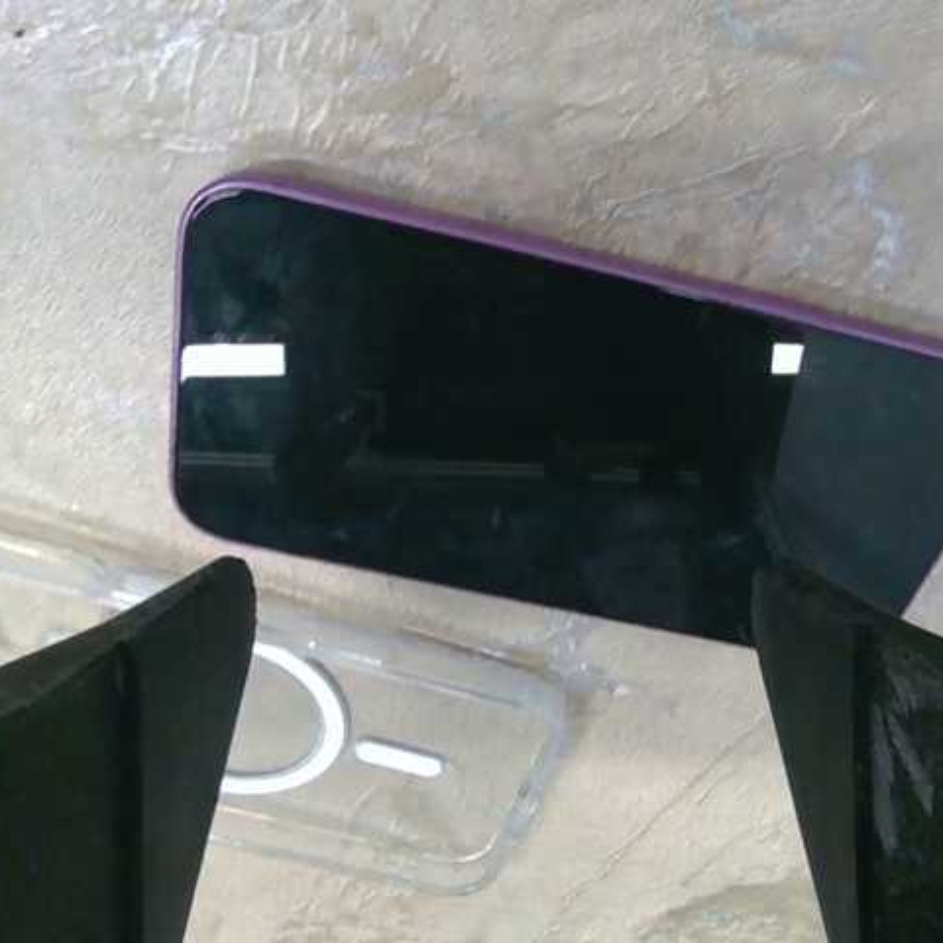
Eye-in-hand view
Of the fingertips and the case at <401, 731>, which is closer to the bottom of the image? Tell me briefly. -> The case at <401, 731> is closer to the bottom edge than the fingertips.
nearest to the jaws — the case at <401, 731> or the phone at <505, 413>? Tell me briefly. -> Closer one's the phone.
